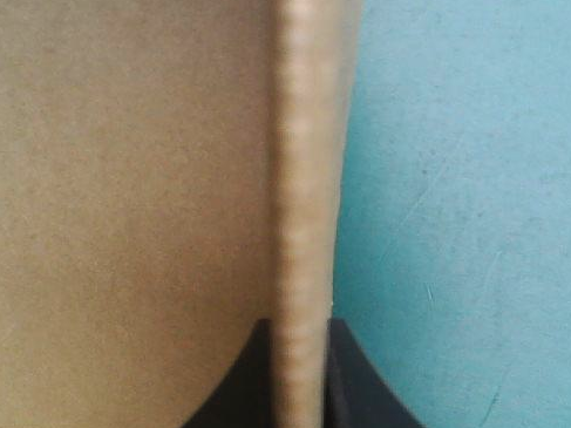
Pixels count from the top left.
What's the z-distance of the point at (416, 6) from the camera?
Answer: 274mm
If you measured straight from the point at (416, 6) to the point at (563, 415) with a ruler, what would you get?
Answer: 199mm
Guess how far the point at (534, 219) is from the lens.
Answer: 264mm
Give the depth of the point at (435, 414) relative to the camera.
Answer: 270mm
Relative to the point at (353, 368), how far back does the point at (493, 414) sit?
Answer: 168mm
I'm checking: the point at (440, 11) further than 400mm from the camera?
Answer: no
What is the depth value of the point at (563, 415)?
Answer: 261mm
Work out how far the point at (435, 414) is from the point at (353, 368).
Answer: 193mm
